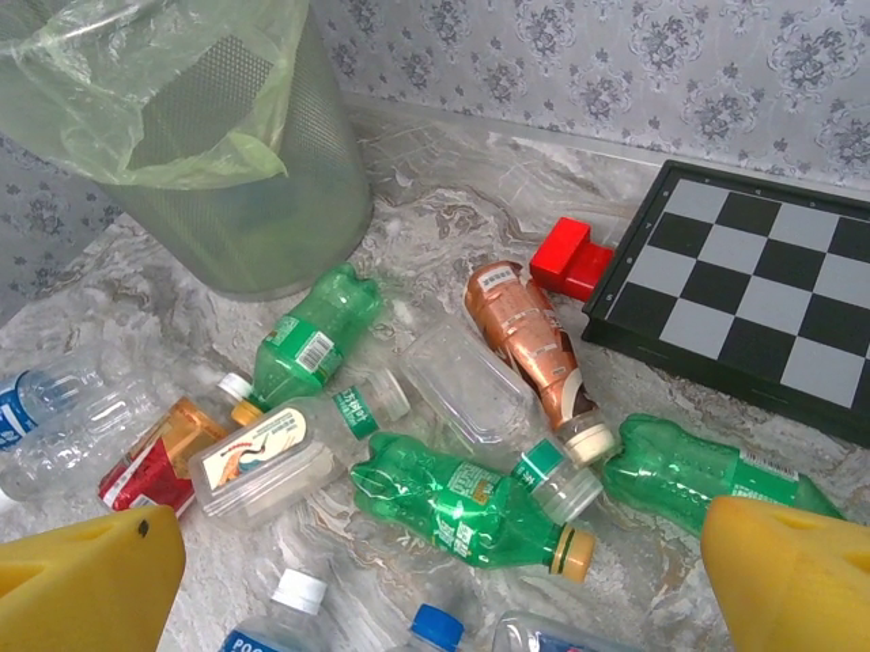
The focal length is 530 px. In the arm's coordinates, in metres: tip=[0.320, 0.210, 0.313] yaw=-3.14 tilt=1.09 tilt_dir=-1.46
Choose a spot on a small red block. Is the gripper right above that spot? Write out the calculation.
Small red block: at (571, 260)
Spot straight below the gripper: below the image
Error right in the image ≈ 0.063 m
Error up in the image ≈ 0.288 m
Image right, in the arm's axes = (cos(yaw), sin(yaw)) = (cos(-3.14), sin(-3.14)) = (-1.000, -0.002)
Image up, in the arm's axes = (-sin(yaw), cos(yaw)) = (0.002, -1.000)
Move = error right · image right + error up · image up = 0.063 · (-1.000, -0.002) + 0.288 · (0.002, -1.000) = (-0.062, -0.288) m
New position = tip + move = (0.320, 0.210) + (-0.062, -0.288) = (0.258, -0.078) m
Length of the move = √((-0.062)² + (-0.288)²) = 0.295 m
Lined up (within 0.02 m)? 0.295 ≥ 0.02, so no
